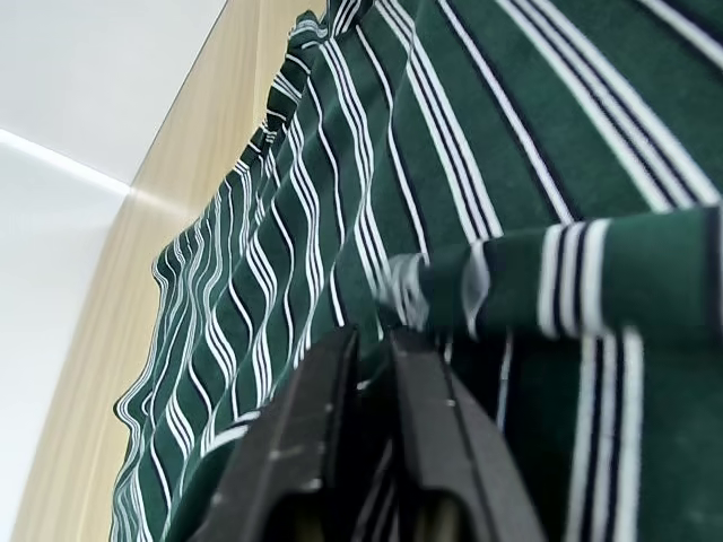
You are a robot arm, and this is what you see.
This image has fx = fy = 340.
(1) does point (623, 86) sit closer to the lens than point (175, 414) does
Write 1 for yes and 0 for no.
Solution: 1
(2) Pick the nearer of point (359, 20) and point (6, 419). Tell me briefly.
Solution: Checking point (359, 20) against point (6, 419), the one with less depth is point (359, 20).
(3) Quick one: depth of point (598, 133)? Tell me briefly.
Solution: Point (598, 133) is at a depth of 8.4 centimetres.
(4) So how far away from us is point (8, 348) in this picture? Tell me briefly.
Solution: In this image, the depth of point (8, 348) is roughly 58.7 centimetres.
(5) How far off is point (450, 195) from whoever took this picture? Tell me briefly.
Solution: Seen from the camera, point (450, 195) lies at a depth of 10.8 centimetres.
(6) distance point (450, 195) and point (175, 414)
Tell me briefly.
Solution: The distance of point (450, 195) from point (175, 414) is about 21.5 centimetres.
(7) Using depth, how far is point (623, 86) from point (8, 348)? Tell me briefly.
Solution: In the real scene, point (623, 86) and point (8, 348) are separated by 86.4 centimetres, point to point.
